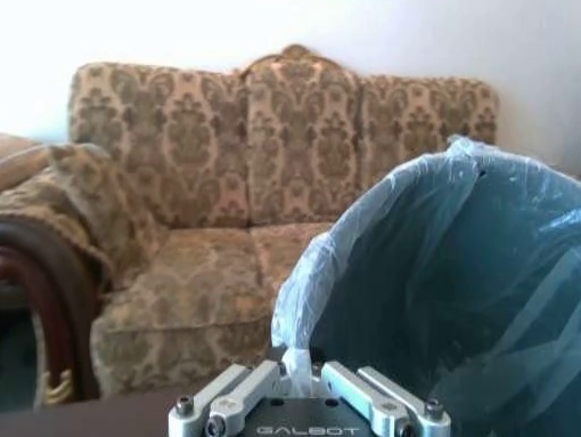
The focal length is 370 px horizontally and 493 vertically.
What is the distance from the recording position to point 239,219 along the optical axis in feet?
5.512

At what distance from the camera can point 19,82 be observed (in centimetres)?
169.0

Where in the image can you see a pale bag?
[500,298]

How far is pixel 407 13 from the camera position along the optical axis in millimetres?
2053

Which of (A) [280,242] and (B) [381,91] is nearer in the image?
(A) [280,242]

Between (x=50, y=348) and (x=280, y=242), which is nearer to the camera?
(x=50, y=348)

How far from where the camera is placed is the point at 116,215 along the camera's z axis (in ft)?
3.881

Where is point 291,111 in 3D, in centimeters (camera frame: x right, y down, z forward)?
(0.0, -36.9, 171.1)

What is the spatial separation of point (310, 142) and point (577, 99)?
1.857 metres

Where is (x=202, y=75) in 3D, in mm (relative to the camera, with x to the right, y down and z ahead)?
(-394, -474, 1642)

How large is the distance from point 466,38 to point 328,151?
3.457 ft

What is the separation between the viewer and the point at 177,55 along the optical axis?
1.825 meters

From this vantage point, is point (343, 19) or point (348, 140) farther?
point (343, 19)

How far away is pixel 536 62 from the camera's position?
228.3 centimetres

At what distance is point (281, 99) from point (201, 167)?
43.3cm

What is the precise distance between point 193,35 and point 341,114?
784 millimetres

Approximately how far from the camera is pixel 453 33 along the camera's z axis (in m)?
2.132

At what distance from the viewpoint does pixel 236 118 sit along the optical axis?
1673 mm
